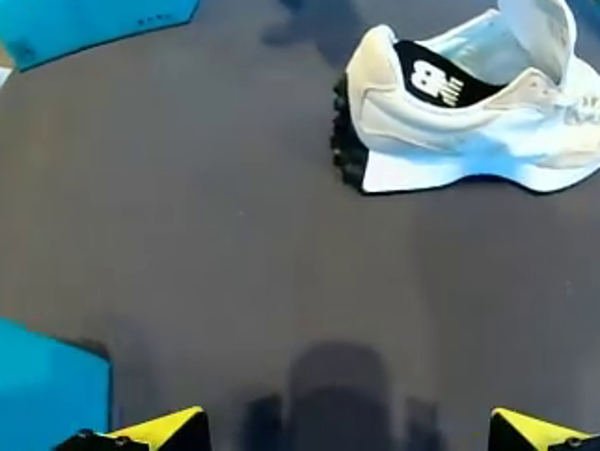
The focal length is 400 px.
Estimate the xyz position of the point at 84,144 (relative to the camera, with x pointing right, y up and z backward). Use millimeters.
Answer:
(-232, 91, -373)

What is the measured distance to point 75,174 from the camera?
1.167 ft

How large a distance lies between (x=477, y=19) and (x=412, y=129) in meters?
0.110

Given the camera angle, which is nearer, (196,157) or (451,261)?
(451,261)

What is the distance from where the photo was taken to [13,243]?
12.92 inches

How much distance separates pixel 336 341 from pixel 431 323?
6.8 centimetres

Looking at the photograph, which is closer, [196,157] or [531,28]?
[531,28]

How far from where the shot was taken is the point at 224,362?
26.1 cm

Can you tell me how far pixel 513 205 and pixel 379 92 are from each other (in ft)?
0.508

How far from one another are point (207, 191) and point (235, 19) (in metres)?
0.259

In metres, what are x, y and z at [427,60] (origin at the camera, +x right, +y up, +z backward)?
(0.089, 0.123, -0.260)

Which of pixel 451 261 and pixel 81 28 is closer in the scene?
pixel 451 261

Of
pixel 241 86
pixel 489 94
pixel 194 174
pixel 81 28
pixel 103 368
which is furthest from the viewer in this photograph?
pixel 81 28

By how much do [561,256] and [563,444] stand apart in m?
0.255

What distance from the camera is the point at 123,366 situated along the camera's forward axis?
0.265 m

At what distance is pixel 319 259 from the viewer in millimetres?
288

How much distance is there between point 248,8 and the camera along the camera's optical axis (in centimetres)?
45.5

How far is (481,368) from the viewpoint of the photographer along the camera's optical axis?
240 mm

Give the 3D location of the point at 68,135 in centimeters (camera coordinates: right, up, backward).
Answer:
(-26.5, 10.7, -38.5)

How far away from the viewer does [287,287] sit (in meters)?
0.281

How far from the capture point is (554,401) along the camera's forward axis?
0.725ft

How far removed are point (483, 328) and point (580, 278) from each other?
10.3 centimetres

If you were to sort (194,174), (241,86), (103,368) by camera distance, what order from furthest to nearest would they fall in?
(241,86)
(194,174)
(103,368)
